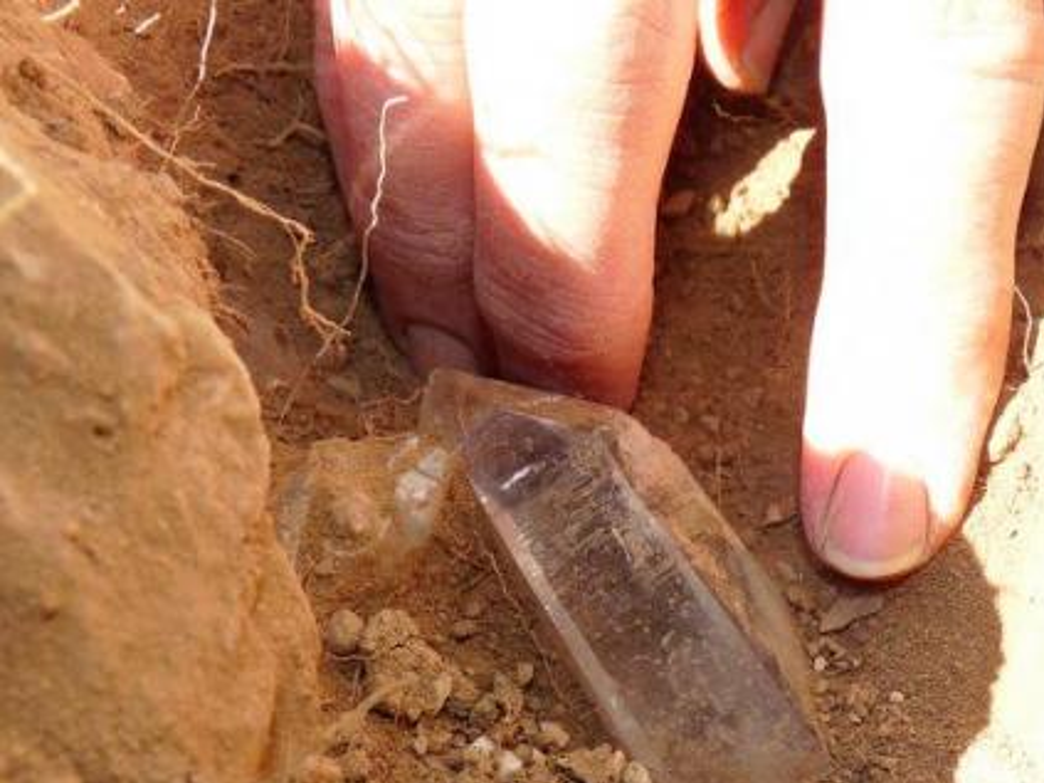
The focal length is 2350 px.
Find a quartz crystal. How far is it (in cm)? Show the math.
Location: (638, 584)
Edges: (455, 371), (791, 781)
Size in pixels = sqrt((791 - 455)**2 + (781 - 371)**2) = 530 px
Physical size ~ 4.6 cm
Distance from the camera = focal length * physical size / size in pixels = 2350 * 4.6 / 530 = 20.4 cm
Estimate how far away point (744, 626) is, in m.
0.205
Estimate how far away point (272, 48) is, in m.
0.251
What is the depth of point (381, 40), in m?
0.235
